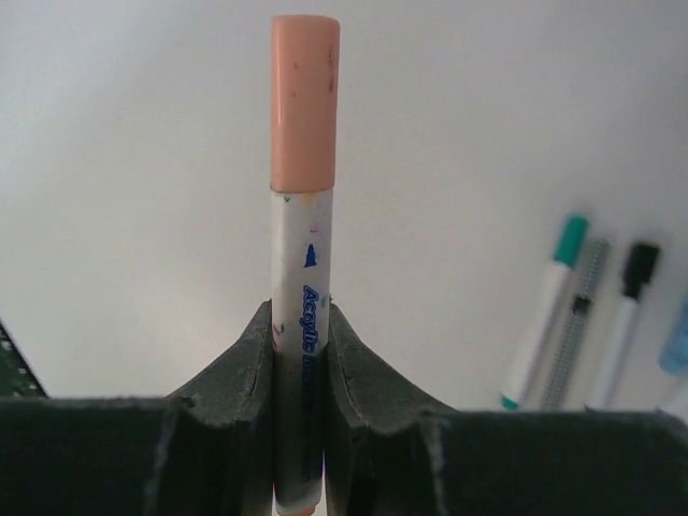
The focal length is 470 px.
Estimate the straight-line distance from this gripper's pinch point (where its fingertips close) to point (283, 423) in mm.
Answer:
52

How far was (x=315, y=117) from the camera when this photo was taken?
0.083 meters

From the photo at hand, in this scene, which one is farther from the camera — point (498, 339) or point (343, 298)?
point (343, 298)

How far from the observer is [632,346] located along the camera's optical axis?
0.277 m

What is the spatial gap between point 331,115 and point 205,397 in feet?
0.178

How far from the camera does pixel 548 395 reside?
0.283 m

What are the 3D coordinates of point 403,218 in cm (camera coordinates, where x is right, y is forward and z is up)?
(3.9, 31.6, 2.6)

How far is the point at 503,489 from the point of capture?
0.105 ft

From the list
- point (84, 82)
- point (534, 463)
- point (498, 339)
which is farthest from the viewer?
point (84, 82)

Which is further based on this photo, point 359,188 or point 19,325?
point 19,325

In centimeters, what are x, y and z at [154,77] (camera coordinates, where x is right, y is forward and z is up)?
(-16.1, 37.8, 15.2)

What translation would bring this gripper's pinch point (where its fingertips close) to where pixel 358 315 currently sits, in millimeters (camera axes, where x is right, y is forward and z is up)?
(23, 167, -22)

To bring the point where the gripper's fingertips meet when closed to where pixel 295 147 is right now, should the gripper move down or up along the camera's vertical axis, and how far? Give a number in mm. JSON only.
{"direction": "up", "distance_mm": 37}

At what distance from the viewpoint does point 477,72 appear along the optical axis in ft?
1.030

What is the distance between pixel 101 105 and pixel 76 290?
0.535ft

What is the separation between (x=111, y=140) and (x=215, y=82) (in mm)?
107

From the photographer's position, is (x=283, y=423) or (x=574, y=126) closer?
(x=283, y=423)

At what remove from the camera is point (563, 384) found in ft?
0.925

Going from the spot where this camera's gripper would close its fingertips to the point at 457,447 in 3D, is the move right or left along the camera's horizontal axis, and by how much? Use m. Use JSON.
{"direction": "right", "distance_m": 0.022}

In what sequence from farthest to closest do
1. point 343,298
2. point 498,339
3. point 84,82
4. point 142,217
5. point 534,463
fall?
point 84,82 > point 142,217 > point 343,298 > point 498,339 > point 534,463

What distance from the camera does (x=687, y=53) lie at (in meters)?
0.287

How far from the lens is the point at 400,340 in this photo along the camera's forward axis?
1.010 ft

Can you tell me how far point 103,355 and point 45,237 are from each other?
123mm

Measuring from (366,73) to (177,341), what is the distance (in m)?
0.243

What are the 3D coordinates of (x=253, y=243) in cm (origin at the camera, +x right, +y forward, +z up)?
(-6.8, 34.0, 1.1)

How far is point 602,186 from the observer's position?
0.290m

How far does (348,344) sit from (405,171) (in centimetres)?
23.1
